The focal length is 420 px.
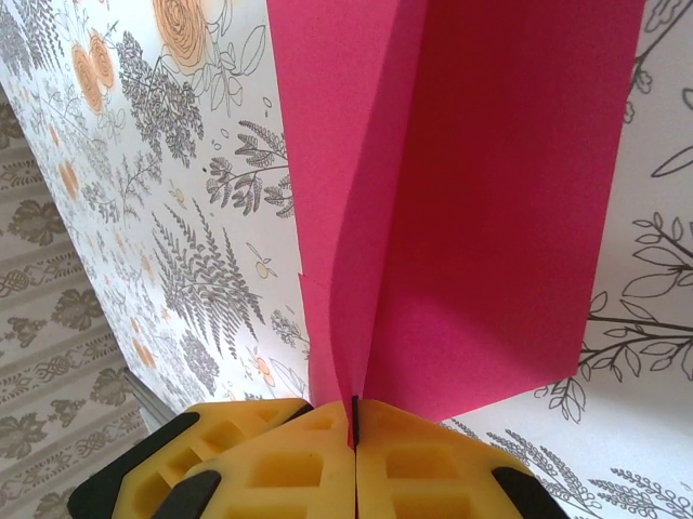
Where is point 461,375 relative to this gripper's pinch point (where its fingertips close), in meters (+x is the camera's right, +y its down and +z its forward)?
(0.028, -0.005, 0.018)

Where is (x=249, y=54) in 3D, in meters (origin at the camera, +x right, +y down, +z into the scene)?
(-0.032, -0.065, 0.133)

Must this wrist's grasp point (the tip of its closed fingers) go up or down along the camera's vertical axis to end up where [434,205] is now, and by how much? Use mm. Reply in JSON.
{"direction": "up", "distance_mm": 48}

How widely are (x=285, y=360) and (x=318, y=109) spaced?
125 millimetres

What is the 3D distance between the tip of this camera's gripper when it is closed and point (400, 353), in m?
0.031

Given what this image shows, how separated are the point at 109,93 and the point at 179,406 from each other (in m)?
0.325

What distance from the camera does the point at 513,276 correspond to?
0.090 m

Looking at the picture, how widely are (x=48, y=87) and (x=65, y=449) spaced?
57.3 cm

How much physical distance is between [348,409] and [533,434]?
0.186 feet

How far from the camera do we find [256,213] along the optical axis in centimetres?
16.9

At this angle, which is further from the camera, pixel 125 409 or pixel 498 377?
pixel 125 409

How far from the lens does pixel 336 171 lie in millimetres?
123

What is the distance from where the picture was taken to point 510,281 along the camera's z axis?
91 millimetres

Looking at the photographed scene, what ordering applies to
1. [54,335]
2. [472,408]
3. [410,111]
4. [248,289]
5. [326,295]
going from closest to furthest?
1. [410,111]
2. [472,408]
3. [326,295]
4. [248,289]
5. [54,335]

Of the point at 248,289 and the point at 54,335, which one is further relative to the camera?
the point at 54,335

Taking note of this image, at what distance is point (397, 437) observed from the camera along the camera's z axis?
2.84 inches

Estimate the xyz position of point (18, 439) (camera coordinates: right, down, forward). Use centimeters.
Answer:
(-48.6, 26.5, 61.4)

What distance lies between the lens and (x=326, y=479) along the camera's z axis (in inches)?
2.37

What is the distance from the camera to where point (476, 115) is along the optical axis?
8.2cm

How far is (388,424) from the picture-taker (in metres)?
0.077

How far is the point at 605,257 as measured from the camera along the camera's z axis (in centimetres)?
7.9

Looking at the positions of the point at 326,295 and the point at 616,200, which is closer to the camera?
the point at 616,200

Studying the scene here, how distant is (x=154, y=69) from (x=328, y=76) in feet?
0.387

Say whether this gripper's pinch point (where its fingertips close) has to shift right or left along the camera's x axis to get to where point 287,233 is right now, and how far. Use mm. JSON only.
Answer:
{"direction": "left", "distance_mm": 24}

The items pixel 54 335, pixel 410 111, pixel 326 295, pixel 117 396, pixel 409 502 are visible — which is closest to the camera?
pixel 409 502

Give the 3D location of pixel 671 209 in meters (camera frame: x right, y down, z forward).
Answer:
(0.053, -0.008, 0.068)
